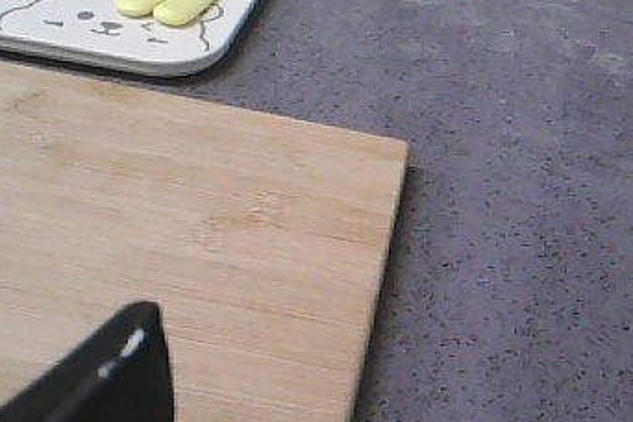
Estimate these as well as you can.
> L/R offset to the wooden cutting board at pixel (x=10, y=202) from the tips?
Left: 6.3 in.
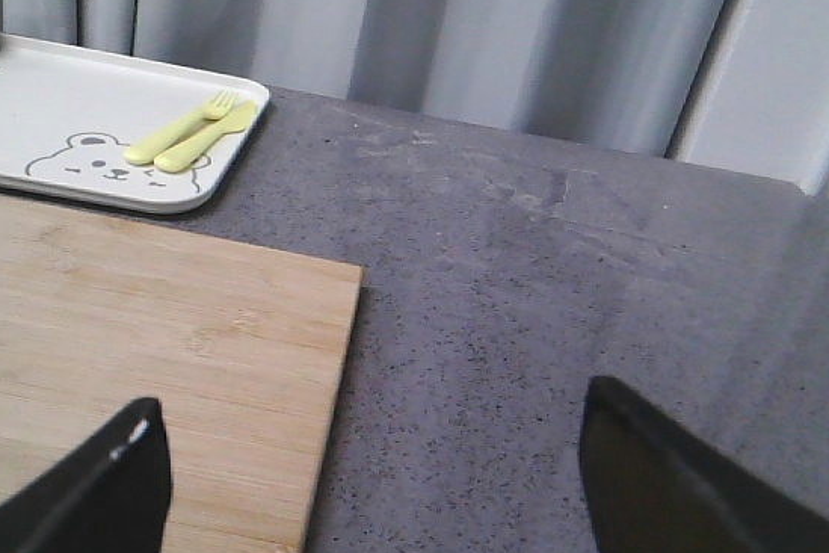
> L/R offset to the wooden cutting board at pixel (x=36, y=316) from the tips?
Left: 6.3 in.
